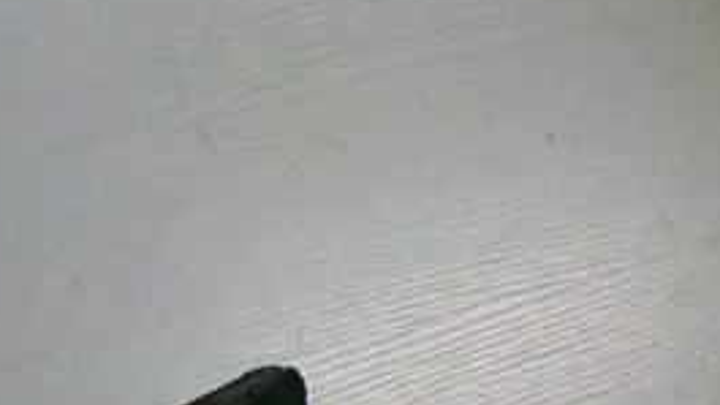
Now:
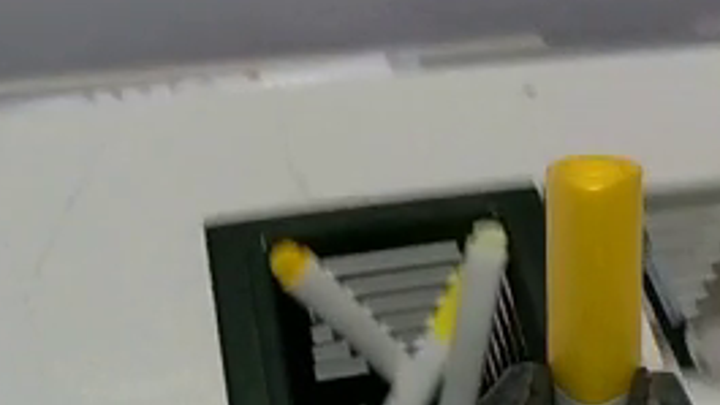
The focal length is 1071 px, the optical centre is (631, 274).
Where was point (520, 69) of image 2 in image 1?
out of view
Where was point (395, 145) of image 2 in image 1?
out of view
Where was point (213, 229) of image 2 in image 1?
out of view
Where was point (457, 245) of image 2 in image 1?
out of view
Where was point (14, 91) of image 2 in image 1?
out of view
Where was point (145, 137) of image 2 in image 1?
out of view
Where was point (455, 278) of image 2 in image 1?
out of view
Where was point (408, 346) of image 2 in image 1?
out of view
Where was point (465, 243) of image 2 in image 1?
out of view
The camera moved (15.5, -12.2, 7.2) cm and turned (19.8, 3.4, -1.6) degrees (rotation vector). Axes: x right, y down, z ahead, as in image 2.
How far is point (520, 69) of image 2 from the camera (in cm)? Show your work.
Same point in image 1: out of view, so can't triangulate
Depth ≈ 58.3 cm
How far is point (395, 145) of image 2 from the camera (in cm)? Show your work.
Same point in image 1: out of view, so can't triangulate
Depth ≈ 53.4 cm
